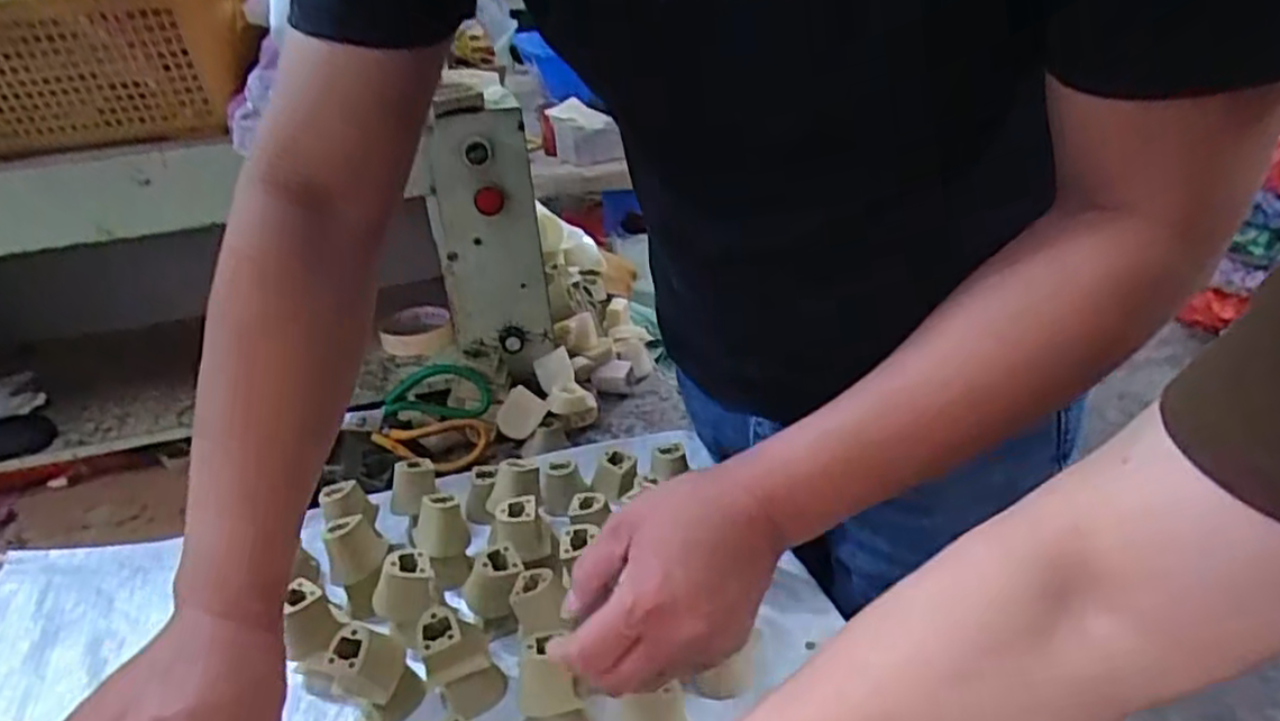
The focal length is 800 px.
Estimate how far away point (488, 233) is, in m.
0.753
